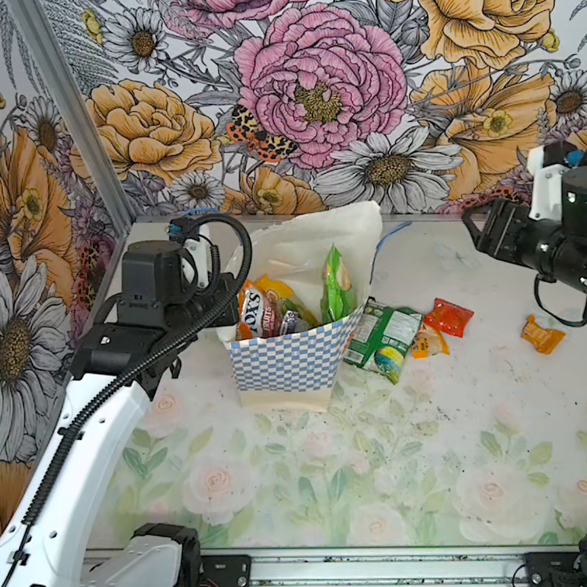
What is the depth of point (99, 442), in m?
0.45
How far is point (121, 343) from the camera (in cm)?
50.5
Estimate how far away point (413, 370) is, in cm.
97.8
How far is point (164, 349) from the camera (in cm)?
48.6
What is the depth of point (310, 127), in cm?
107.4
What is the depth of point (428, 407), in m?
0.93
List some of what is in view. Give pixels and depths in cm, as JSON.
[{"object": "green Lays chips bag", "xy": [337, 301], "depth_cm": 84.4}, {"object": "small orange snack packet", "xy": [545, 341], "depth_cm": 101.2}, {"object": "green white snack packet", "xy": [381, 338], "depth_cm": 98.6}, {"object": "purple candy packet", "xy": [291, 323], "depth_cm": 85.7}, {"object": "red snack packet", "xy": [446, 317], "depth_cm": 101.5}, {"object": "orange white snack packet", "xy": [249, 316], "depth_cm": 83.8}]
